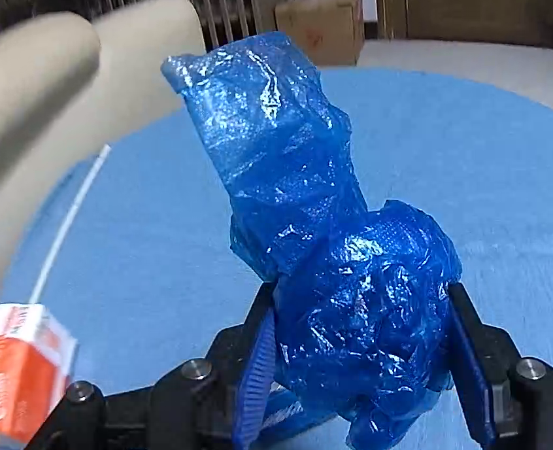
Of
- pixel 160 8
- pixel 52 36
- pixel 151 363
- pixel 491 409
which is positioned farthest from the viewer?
pixel 160 8

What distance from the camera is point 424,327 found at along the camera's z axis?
9.6 cm

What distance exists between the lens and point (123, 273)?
17.13 inches

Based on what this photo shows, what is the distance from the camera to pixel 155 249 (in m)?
0.451

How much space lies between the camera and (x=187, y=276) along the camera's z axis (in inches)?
16.25

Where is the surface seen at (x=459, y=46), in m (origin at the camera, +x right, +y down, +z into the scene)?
(1.163, -1.162, 2.240)

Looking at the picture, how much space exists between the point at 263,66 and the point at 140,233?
41.4 cm

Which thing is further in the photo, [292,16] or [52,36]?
[292,16]

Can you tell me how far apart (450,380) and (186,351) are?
0.287 meters

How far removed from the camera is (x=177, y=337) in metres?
0.360

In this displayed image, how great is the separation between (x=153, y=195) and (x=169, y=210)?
0.158 ft

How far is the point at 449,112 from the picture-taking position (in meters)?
0.541

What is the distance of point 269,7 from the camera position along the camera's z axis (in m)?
2.059

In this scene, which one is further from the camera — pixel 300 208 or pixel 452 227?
pixel 452 227

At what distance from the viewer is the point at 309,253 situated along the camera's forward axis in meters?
0.106

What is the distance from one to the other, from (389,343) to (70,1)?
9.533 feet

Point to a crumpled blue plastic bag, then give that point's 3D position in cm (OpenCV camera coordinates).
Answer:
(333,264), at (1.5, 1.0, 10.3)

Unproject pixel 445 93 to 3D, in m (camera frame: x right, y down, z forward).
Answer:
(0.269, -0.213, 0.586)
